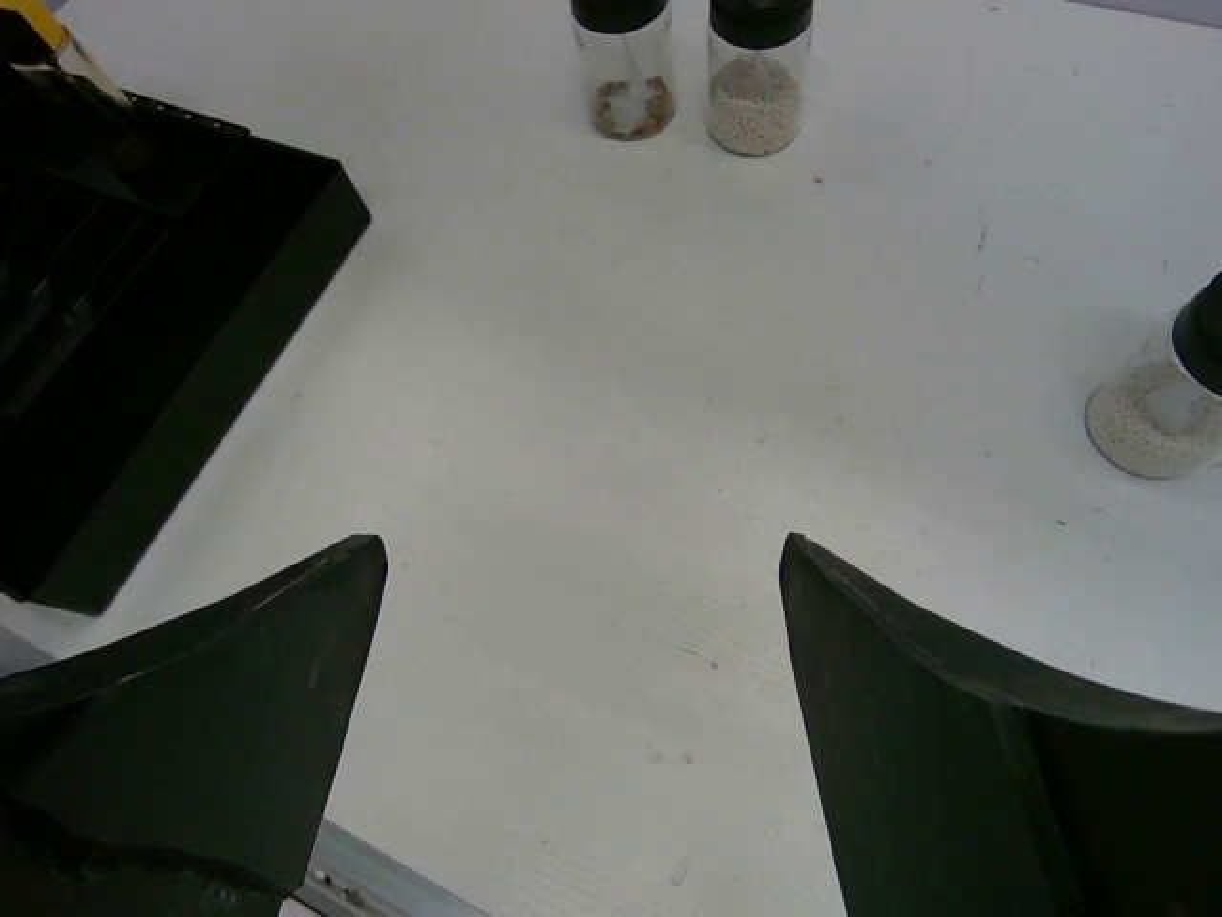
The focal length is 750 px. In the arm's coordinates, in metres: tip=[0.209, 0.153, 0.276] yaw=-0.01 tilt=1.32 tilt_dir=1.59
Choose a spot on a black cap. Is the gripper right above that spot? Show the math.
Black cap: pixel (757, 33)
Where the gripper would land: (665, 710)
Error right in the image ≈ 0.069 m
Error up in the image ≈ 0.367 m
Image right, in the arm's axes = (cos(yaw), sin(yaw)) = (cos(-0.01), sin(-0.01)) = (1.000, -0.010)
Image up, in the arm's axes = (-sin(yaw), cos(yaw)) = (0.010, 1.000)
Move = error right * image right + error up * image up = 0.069 * (1.000, -0.010) + 0.367 * (0.010, 1.000) = (0.073, 0.366) m
Goal = tip + move = (0.209, 0.153) + (0.073, 0.366) = (0.282, 0.519) m
Distance to move = sqrt(0.073^2 + 0.366^2) = 0.373 m
Lined up (within 0.02 m)? 0.373 >= 0.02, so no
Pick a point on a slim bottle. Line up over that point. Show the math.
Slim bottle: pixel (621, 33)
Where the gripper would land: (665, 710)
Error right in the image ≈ -0.011 m
Error up in the image ≈ 0.389 m
Image right, in the arm's axes = (cos(yaw), sin(yaw)) = (cos(-0.01), sin(-0.01)) = (1.000, -0.010)
Image up, in the arm's axes = (-sin(yaw), cos(yaw)) = (0.010, 1.000)
Move = error right * image right + error up * image up = -0.011 * (1.000, -0.010) + 0.389 * (0.010, 1.000) = (-0.007, 0.389) m
Goal = tip + move = (0.209, 0.153) + (-0.007, 0.389) = (0.202, 0.542) m
Distance to move = sqrt((-0.007)^2 + 0.389^2) = 0.389 m
Lined up already (within 0.02 m)? 0.389 >= 0.02, so no
